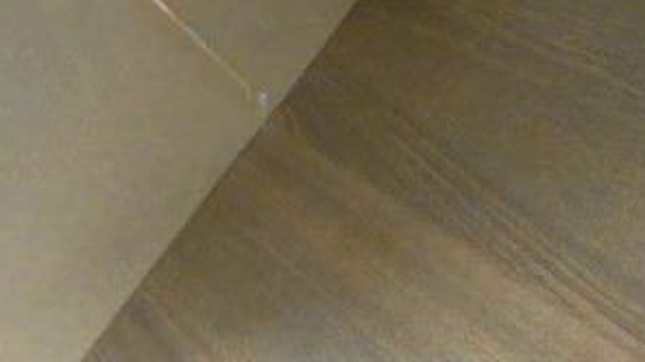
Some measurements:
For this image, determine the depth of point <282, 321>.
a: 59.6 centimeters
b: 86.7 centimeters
a
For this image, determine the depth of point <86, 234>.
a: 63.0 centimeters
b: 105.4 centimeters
a
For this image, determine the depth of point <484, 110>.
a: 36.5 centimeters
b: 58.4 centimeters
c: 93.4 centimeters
b
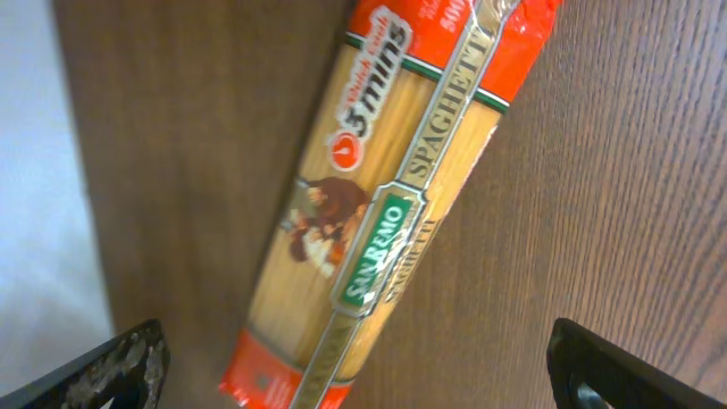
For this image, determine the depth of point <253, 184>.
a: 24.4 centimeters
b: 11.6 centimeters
a
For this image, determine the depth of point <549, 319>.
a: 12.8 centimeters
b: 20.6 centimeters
b
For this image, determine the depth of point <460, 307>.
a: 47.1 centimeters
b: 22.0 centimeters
b
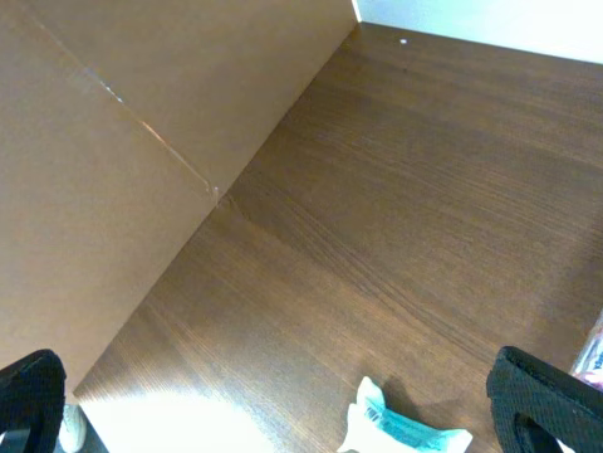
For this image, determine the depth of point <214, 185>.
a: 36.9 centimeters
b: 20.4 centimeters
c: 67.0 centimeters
c
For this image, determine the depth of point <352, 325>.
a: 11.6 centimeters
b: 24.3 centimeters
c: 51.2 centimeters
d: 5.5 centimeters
c
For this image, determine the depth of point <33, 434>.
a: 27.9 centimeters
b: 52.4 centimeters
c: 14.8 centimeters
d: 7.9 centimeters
d
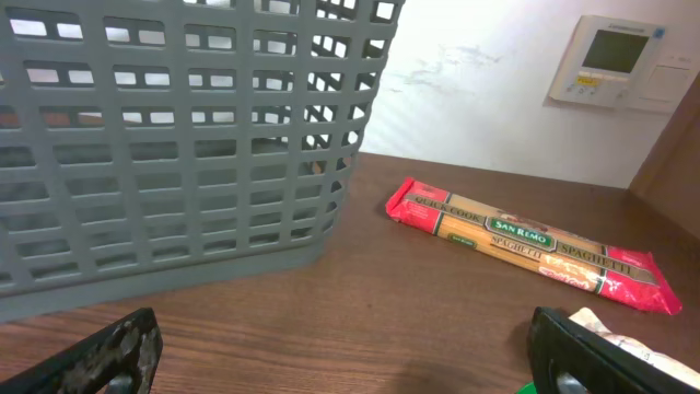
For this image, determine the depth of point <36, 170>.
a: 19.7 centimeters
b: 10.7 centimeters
a
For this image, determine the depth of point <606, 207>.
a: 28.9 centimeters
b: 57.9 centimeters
b
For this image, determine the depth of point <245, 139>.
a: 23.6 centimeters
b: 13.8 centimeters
a
